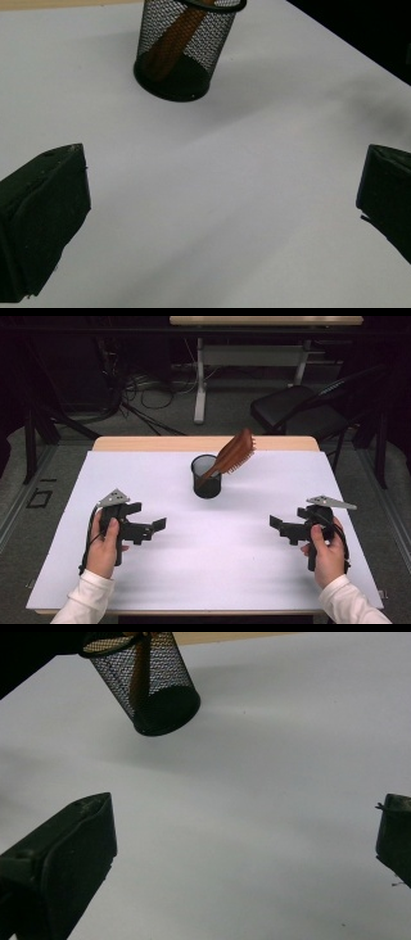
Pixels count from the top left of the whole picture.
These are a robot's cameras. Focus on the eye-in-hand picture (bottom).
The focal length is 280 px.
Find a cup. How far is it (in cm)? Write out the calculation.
Location: (148, 686)
Edges: (114, 696), (178, 648)
Size in pixels = √((178 − 114)² + (696 − 648)²) = 80 px
Real size ≈ 7.7 cm
Distance from the camera = focal length × real size ÷ size in pixels = 280 × 7.7 ÷ 80 = 26.9 cm
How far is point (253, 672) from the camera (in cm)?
31.9
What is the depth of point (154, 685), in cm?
26.1
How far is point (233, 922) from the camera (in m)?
0.16
